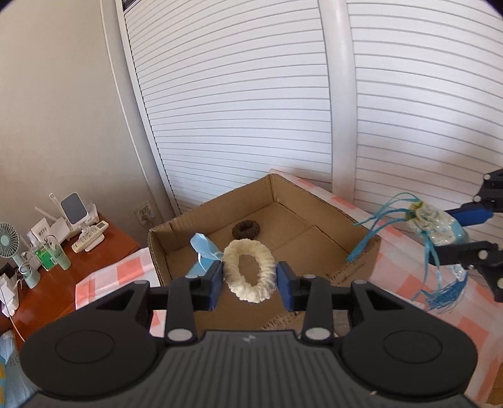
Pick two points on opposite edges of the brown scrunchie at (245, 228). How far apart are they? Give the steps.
Physical span ~ 4.8 cm
Edges: (232, 230), (260, 229)
Span in the image = sqrt((260 - 232)**2 + (230 - 229)**2) = 28 px
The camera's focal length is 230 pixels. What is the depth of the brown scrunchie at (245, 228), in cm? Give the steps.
Distance = focal length * physical span / span in the image = 230 * 4.8 / 28 = 39.4 cm
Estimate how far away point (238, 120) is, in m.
0.59
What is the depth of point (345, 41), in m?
0.30
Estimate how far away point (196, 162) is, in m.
0.80
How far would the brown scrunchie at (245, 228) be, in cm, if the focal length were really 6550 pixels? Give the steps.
Distance = focal length * physical span / span in the image = 6550 * 4.8 / 28 = 1122.9 cm
